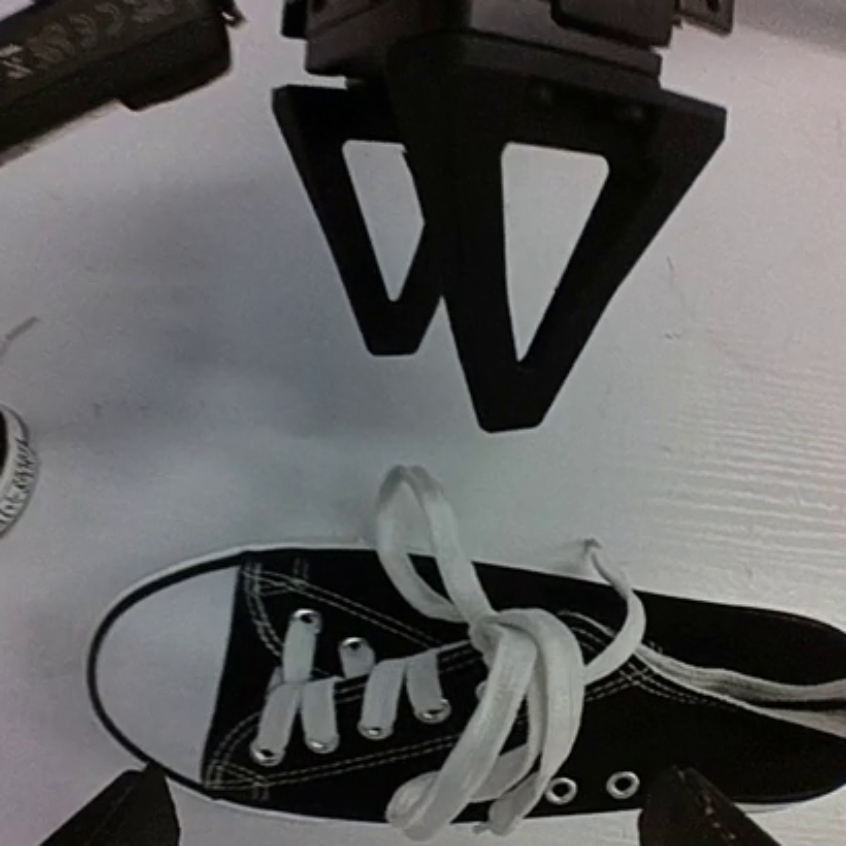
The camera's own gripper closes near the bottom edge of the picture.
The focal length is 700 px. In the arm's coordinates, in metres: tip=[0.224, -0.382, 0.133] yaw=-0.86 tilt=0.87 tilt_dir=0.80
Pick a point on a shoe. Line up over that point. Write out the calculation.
Shoe: pixel (419, 696)
Spot straight below the gripper: (449, 785)
Gap right in the picture ~ -0.009 m
Gap up in the picture ~ 0.023 m
Picture right, in the arm's axes = (cos(yaw), sin(yaw)) = (cos(-0.86), sin(-0.86)) = (0.652, -0.758)
Picture up, in the arm's axes = (-sin(yaw), cos(yaw)) = (0.758, 0.652)
Move = gap right * picture right + gap up * picture up = -0.009 * (0.652, -0.758) + 0.023 * (0.758, 0.652) = (0.012, 0.022) m
New position = tip + move = (0.224, -0.382) + (0.012, 0.022) = (0.236, -0.360) m
Length of the move = sqrt(0.012**2 + 0.022**2) = 0.025 m
Already lined up (within 0.02 m)? 0.025 >= 0.02, so no
